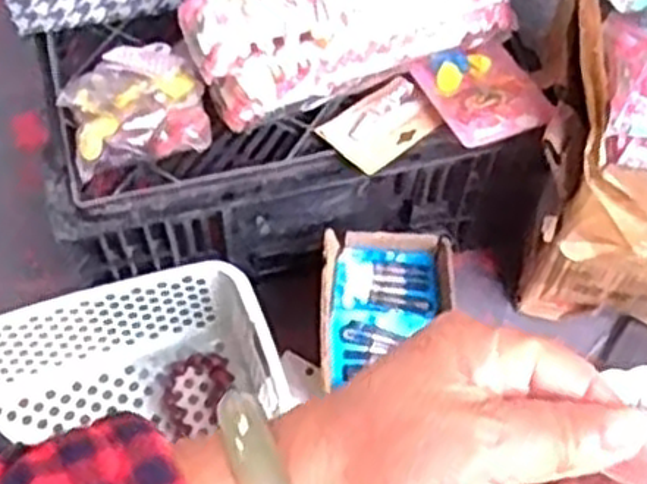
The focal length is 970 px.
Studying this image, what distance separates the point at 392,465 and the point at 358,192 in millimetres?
512

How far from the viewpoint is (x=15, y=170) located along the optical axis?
3.004 ft

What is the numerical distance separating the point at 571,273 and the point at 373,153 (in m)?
0.190

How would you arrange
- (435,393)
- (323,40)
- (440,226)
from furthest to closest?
(440,226) → (323,40) → (435,393)

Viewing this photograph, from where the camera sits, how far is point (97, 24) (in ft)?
2.506

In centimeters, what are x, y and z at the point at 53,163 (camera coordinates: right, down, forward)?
(-19.8, -5.8, 71.4)

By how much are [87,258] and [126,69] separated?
14.8 cm

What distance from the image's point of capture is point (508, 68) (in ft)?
2.471

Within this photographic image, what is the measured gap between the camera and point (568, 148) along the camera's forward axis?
66.5 centimetres

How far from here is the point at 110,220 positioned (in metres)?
0.698

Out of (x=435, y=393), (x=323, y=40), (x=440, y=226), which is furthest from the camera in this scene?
(x=440, y=226)

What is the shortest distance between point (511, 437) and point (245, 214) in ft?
1.651

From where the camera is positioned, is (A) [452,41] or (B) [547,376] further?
(A) [452,41]

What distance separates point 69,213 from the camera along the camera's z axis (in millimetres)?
702

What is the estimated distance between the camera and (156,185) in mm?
723

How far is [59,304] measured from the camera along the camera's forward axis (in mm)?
771

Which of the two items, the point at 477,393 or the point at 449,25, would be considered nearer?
the point at 477,393

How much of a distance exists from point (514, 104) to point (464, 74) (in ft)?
0.171

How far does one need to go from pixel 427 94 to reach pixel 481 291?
227mm

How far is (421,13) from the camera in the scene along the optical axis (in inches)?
27.38

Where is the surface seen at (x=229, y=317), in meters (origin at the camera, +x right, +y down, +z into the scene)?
(-0.082, 0.066, 0.845)

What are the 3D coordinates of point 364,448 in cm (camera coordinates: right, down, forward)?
(1.2, 5.8, 27.0)

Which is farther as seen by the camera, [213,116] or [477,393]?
[213,116]
